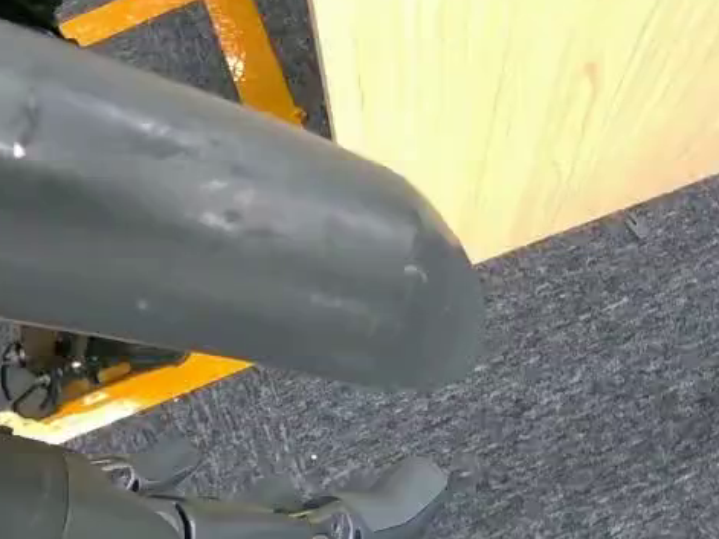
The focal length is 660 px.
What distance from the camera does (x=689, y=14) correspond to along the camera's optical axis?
480mm

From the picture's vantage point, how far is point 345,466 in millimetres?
676

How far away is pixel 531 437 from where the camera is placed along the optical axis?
67.8 cm

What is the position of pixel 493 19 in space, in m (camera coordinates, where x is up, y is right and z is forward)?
(0.144, 0.075, 0.403)

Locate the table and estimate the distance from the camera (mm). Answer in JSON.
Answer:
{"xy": [600, 64], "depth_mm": 493}

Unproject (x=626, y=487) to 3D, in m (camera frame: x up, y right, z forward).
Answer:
(-0.209, 0.252, 0.655)

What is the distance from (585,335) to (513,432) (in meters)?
0.13

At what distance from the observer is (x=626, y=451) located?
0.67 meters

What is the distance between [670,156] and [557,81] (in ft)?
0.83

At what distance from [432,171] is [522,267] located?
25.4 cm

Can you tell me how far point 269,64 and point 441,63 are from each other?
51.3 centimetres

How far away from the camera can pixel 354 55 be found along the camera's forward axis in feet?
1.25

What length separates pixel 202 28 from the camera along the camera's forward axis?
3.001ft

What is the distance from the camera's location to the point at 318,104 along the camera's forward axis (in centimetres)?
85.5

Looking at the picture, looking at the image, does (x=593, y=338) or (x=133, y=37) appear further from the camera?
(x=133, y=37)

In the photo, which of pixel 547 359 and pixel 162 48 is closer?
pixel 547 359

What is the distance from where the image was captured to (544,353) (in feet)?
2.33
